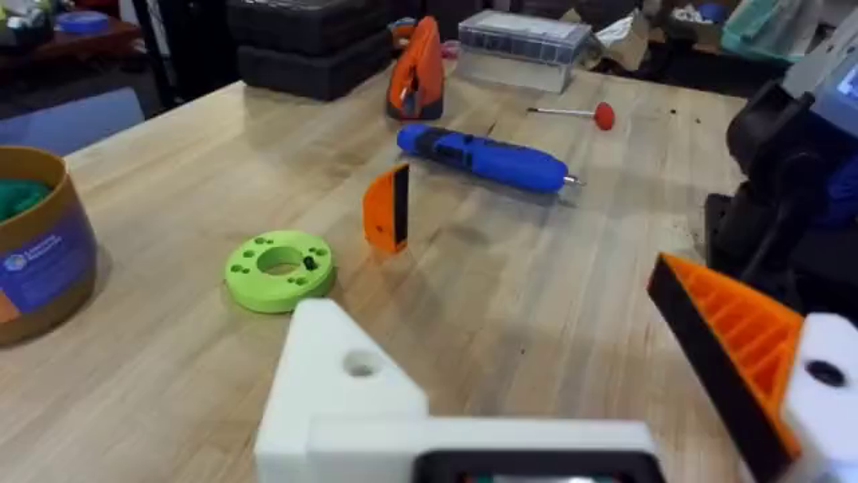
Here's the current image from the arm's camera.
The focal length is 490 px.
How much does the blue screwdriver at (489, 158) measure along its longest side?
20.2 cm
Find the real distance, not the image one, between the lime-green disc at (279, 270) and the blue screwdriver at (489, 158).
25.9 cm
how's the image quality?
it's a bit soft and low-res, with the gripper parts up close looking blurry.
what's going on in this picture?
a gripper with white and orange parts is over a wooden workbench with a few tools, a tub and some plastic parts scattered on it.
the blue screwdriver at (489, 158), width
4.6 cm
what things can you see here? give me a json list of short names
["green ring with holes", "blue electric screwdriver", "red-handled screwdriver", "orange and black wedge-shaped piece", "orange tool", "brownish-yellow tub", "clear plastic box", "black cases", "wooden tabletop", "white and orange gripper parts"]
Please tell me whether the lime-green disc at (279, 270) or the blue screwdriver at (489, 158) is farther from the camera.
the blue screwdriver
